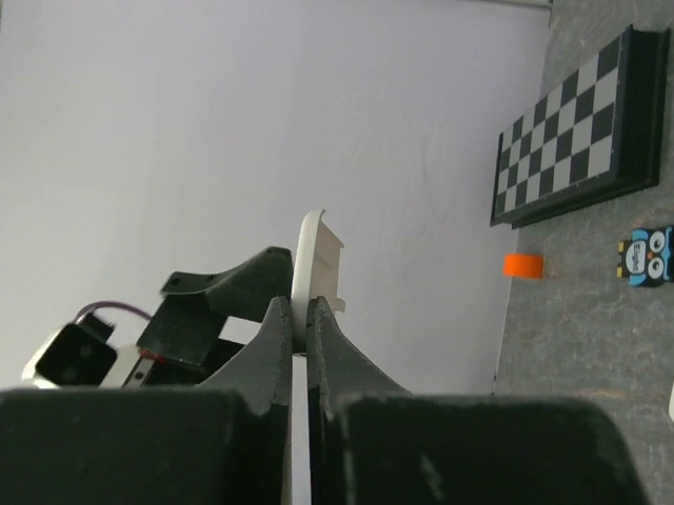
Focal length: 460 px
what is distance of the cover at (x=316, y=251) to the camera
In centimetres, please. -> 15.0 centimetres
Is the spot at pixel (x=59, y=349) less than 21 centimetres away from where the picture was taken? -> no
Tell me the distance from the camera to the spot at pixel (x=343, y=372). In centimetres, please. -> 8.6 centimetres
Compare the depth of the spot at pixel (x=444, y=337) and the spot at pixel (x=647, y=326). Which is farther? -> the spot at pixel (x=444, y=337)
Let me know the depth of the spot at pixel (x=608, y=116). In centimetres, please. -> 47.6 centimetres
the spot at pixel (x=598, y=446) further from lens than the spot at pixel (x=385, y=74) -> no
